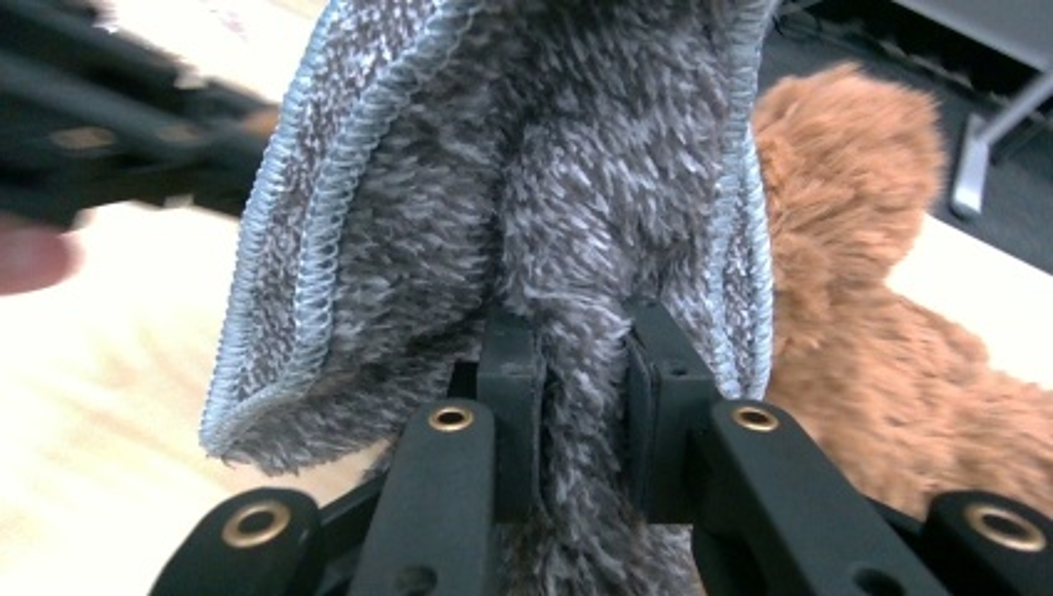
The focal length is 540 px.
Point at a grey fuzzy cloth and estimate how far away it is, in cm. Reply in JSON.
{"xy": [510, 162], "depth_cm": 8.6}
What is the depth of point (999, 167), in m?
1.659
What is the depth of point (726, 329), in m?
0.103
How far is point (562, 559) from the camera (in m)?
0.083
